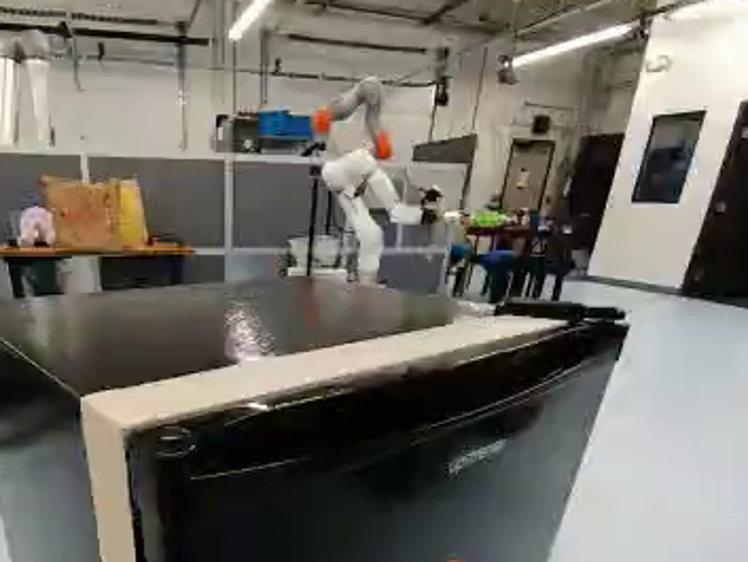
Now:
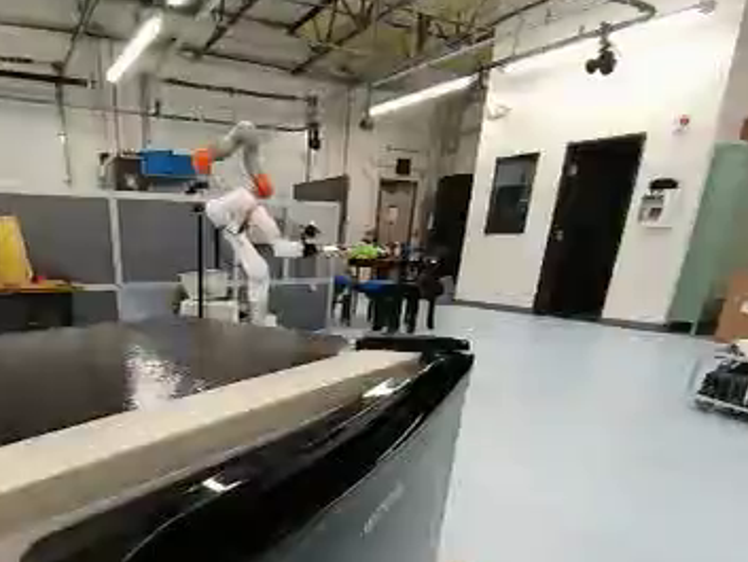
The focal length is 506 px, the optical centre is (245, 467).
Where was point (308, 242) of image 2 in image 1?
[427, 208]
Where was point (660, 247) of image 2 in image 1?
out of view
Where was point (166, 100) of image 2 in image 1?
[286, 57]
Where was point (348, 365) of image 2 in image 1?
[479, 331]
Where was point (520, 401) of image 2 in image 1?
[653, 393]
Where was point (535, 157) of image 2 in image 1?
[699, 117]
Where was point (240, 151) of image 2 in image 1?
[362, 109]
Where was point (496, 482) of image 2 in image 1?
[615, 477]
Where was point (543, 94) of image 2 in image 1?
[716, 44]
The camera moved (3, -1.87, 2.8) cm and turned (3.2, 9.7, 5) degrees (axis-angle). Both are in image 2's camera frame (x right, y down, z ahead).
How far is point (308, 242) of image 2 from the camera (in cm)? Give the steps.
In image 1: (427, 208)
Lens distortion: small
Corrected for the turn = (427, 208) rotated by (-3.2, -9.7, -5) degrees = (311, 242)
Parallax in x = 311 - 308 = 3 px, too small to triangulate
Depth by eye ≈ 292.7 cm
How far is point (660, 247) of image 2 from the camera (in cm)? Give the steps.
In image 1: out of view, so can't triangulate
Depth by eye ≈ 541.6 cm
